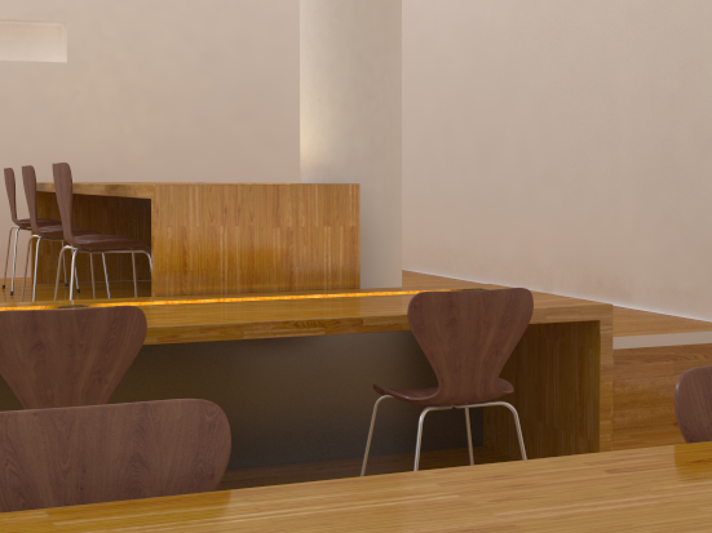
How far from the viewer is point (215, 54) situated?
7629 millimetres

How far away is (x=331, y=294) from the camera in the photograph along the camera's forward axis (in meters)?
3.95

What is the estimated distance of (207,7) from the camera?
7586 mm

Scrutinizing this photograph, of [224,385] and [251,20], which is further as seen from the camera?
[251,20]

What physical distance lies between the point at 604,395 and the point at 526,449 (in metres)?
0.50

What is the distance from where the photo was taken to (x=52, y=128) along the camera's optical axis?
23.7ft

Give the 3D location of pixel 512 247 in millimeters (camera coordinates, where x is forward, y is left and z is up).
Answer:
(6599, -889, 114)

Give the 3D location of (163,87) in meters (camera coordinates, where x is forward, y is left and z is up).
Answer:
(7.51, 1.28, 1.19)

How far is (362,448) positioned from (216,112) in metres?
4.01

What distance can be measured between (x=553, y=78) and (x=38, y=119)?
10.7 ft

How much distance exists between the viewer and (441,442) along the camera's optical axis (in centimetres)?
428

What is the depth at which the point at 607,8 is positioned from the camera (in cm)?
568

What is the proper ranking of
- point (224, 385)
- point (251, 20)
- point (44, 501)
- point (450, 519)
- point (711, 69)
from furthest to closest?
point (251, 20), point (711, 69), point (224, 385), point (44, 501), point (450, 519)

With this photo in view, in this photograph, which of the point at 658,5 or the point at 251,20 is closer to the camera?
the point at 658,5

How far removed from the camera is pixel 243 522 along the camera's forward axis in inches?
52.9

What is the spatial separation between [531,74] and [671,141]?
124 cm

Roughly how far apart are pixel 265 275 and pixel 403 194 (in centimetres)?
394

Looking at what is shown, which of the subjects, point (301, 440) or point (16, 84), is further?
point (16, 84)

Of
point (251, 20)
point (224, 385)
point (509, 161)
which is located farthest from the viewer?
point (251, 20)

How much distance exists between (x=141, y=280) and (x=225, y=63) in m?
1.65

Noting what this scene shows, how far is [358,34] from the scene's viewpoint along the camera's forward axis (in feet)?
15.0

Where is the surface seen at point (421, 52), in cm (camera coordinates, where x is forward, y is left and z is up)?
(755, -44, 142)

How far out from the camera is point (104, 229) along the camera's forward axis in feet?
22.6
